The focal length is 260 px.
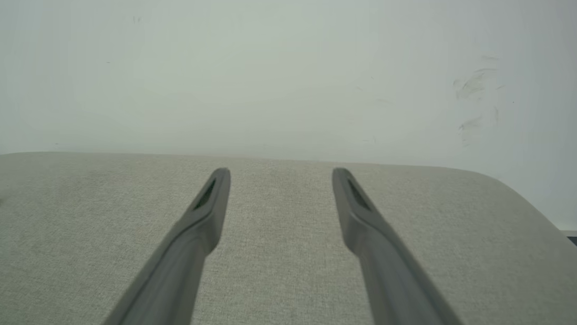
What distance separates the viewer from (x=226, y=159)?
487 millimetres

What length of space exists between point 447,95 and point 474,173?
0.632 ft

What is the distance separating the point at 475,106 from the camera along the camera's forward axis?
56.9 cm

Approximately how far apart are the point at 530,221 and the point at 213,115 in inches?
24.47

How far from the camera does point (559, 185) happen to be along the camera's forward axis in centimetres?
64.1

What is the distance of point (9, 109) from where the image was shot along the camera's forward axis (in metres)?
0.67

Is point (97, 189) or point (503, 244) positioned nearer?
point (503, 244)

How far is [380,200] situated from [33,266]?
1.391ft

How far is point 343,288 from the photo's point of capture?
24.4cm

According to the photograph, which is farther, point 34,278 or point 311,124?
point 311,124

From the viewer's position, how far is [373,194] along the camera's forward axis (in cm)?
37.6

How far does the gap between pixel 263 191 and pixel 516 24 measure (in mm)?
581

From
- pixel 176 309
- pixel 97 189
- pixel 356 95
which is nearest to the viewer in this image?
pixel 176 309

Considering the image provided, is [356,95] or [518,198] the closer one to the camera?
[518,198]

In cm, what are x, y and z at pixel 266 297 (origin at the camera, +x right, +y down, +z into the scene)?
(-2.1, 12.4, 23.4)

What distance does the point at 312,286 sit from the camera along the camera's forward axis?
0.24m

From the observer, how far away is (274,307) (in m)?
0.23

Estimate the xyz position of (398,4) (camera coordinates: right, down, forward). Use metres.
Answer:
(0.212, -0.304, 0.493)

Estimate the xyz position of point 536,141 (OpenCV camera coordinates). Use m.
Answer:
(0.576, -0.048, 0.593)

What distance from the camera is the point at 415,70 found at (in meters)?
0.55

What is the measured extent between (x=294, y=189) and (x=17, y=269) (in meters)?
0.34

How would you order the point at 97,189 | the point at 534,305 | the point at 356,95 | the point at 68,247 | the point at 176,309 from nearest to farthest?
the point at 176,309, the point at 534,305, the point at 68,247, the point at 97,189, the point at 356,95

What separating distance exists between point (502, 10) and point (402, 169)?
364 millimetres
